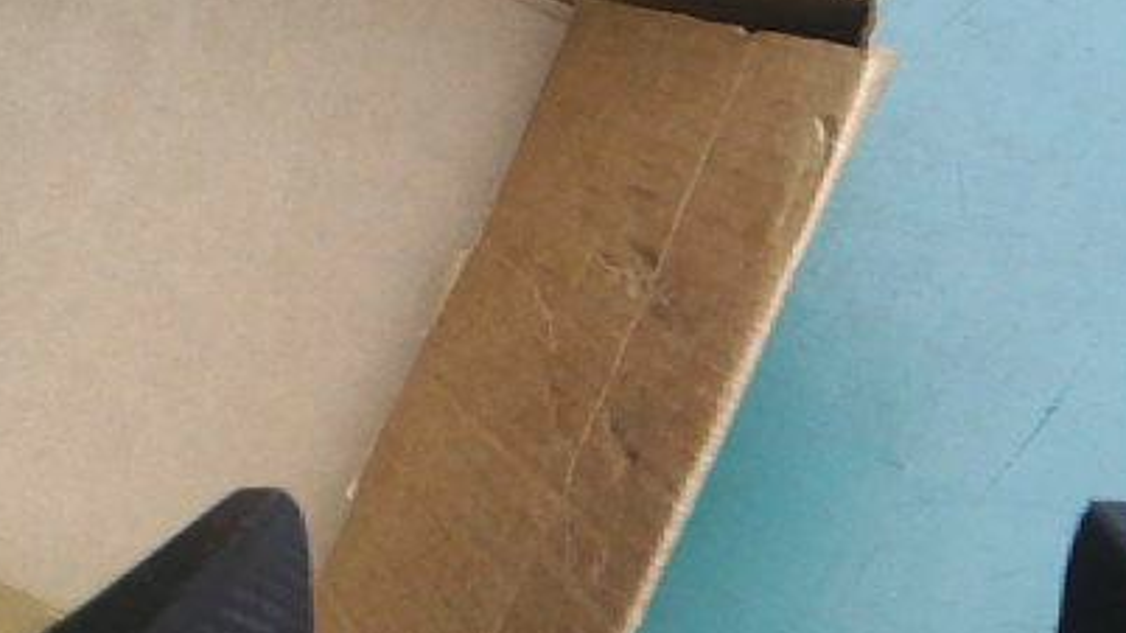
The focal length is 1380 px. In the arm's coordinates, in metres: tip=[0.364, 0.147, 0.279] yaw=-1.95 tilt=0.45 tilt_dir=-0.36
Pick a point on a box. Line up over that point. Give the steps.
Box: at (270, 113)
Spot straight below the gripper: (676, 449)
Gap right in the picture ≈ -0.093 m
Gap up in the picture ≈ 0.073 m
Picture right, in the arm's axes = (cos(yaw), sin(yaw)) = (cos(-1.95), sin(-1.95)) = (-0.370, -0.929)
Picture up, in the arm's axes = (-sin(yaw), cos(yaw)) = (0.929, -0.370)
Move = gap right · picture right + gap up · picture up = -0.093 · (-0.370, -0.929) + 0.073 · (0.929, -0.370) = (0.102, 0.059) m
New position = tip + move = (0.364, 0.147) + (0.102, 0.059) = (0.466, 0.206) m
Distance to move = √(0.102² + 0.059²) = 0.118 m
Lined up before the move (within 0.02 m)? 0.118 ≥ 0.02, so no
